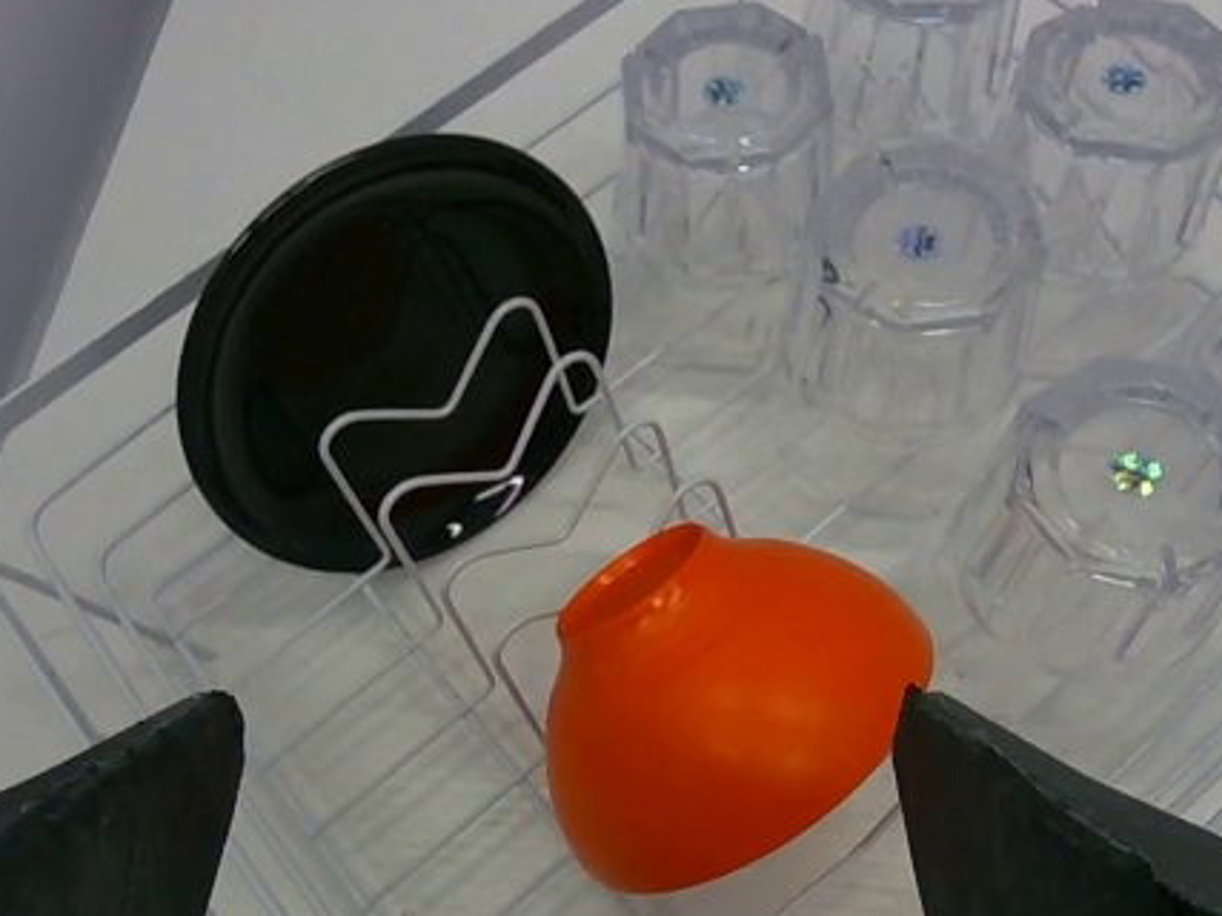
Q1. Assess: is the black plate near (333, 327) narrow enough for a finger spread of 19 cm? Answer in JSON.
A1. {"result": true}

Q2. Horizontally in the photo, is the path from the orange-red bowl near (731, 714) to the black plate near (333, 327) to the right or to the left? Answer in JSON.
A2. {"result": "left"}

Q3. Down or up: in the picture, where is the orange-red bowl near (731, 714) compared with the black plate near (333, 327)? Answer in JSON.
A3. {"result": "down"}

